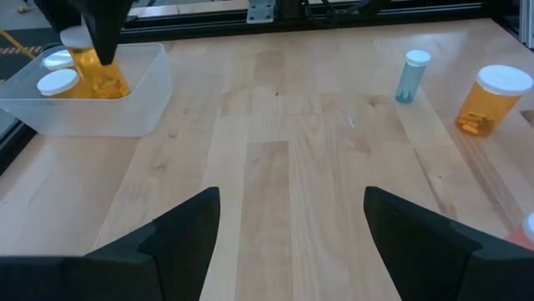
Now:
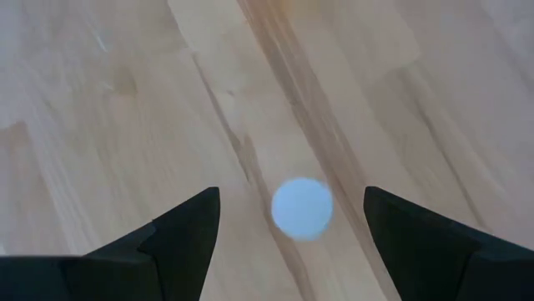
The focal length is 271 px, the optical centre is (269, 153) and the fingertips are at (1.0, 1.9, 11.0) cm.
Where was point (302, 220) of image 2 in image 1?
out of view
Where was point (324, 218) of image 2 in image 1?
out of view
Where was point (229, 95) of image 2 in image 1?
[439, 178]
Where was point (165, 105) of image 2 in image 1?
[389, 167]
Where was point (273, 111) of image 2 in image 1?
[473, 199]
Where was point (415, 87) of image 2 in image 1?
out of view
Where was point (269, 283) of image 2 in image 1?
out of view
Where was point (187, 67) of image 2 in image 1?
[409, 153]
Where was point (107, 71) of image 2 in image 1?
[351, 136]
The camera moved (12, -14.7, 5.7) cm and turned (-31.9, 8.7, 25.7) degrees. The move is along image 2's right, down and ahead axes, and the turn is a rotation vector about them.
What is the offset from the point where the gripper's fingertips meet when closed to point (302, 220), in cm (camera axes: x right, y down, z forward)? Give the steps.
Same point in image 1: out of view, so can't triangulate
Depth by eye: about 11.4 cm
Right of the camera = (x - centre x) * depth / focal length = (302 - 269) * 11.4 / 271 = 1.4 cm
Down from the camera = (y - centre y) * depth / focal length = (220 - 153) * 11.4 / 271 = 2.8 cm
From the fingertips = (right, down, depth) - fingertips = (1.4, 2.8, 11.4) - (1.0, 1.9, 11.0) = (0.4, 0.9, 0.4) cm
Between the fingers? maybe
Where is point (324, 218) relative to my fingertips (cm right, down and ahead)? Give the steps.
Same point in image 1: out of view, so can't triangulate
Depth by eye: about 11.3 cm
Right of the camera = (x - centre x) * depth / focal length = (324 - 269) * 11.3 / 271 = 2.3 cm
Down from the camera = (y - centre y) * depth / focal length = (218 - 153) * 11.3 / 271 = 2.7 cm
From the fingertips = (right, down, depth) - fingertips = (2.3, 2.7, 11.3) - (1.0, 1.9, 11.0) = (1.3, 0.8, 0.3) cm
Between the fingers? yes
